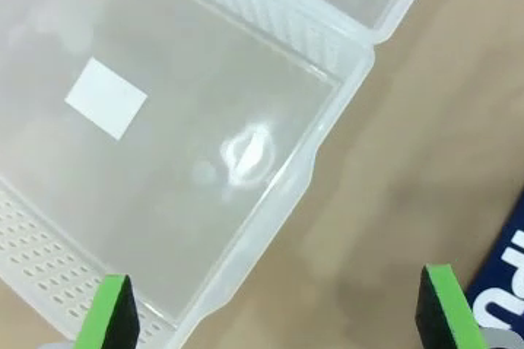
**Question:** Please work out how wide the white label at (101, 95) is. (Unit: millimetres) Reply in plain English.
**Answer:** A gripper closing on the white label at (101, 95) needs an opening of about 35 millimeters.

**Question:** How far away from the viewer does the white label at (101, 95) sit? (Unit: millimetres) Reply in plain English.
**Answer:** The distance between the lens and the white label at (101, 95) is 340 millimeters.

